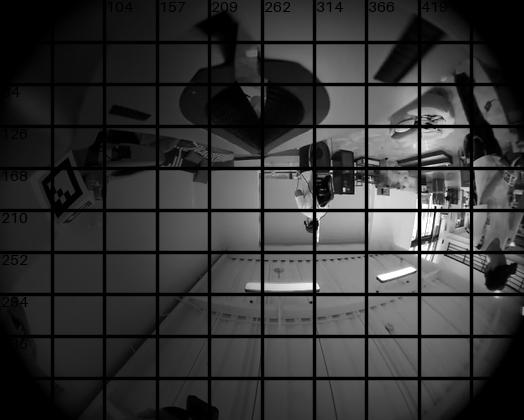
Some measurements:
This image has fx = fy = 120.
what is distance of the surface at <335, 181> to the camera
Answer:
Depth: 293 centimetres.
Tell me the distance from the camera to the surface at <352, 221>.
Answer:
About 346 centimetres from the camera.
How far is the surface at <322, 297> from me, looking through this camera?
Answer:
Estimated at 195 centimetres.
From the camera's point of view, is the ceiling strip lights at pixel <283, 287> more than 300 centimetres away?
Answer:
No.
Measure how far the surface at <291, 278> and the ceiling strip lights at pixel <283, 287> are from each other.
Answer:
I'd say 98 centimetres.
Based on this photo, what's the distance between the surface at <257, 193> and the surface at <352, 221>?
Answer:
I get 315 centimetres.
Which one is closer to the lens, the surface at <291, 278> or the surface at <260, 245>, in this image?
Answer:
The surface at <291, 278>, it seems.
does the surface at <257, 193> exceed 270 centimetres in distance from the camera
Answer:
Yes.
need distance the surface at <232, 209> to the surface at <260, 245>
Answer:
About 145 centimetres apart.
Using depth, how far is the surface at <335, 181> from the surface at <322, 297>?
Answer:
Approximately 273 centimetres.
